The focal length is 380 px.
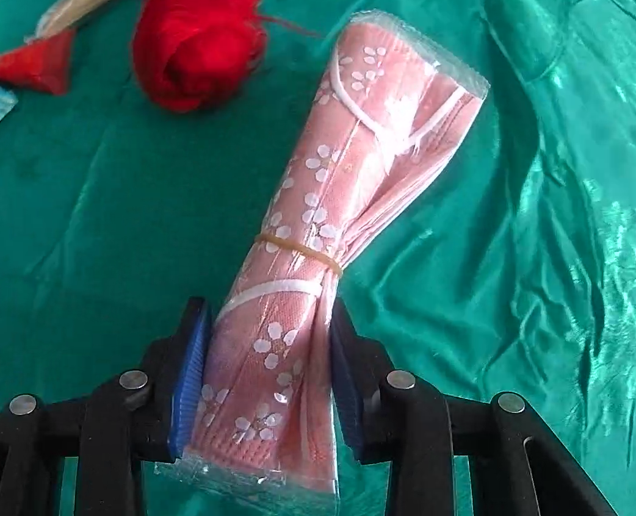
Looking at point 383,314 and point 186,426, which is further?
point 383,314

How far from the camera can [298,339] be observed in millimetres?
104

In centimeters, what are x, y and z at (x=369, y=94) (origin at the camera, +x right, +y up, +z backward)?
(1.9, 5.6, -12.2)

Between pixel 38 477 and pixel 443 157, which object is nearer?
pixel 38 477

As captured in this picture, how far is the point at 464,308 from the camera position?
0.436 feet

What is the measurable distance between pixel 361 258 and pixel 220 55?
0.332ft

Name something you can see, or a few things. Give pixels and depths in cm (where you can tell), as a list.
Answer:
- clear wrapper (365,149)
- green tablecloth (573,113): 16.3 cm

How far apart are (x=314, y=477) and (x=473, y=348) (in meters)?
0.071

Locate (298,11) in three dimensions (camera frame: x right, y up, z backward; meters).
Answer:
(-0.007, 0.142, -0.185)

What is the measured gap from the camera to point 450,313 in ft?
0.434

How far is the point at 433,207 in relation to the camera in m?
0.146

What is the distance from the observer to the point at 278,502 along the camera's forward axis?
9.8cm

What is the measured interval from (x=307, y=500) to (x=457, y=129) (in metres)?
0.139

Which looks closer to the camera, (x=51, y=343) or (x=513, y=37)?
(x=51, y=343)

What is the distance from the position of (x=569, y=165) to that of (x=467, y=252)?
0.079 meters

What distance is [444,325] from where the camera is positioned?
0.131 m

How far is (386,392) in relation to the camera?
0.080m

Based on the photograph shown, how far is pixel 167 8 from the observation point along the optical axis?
0.127 meters
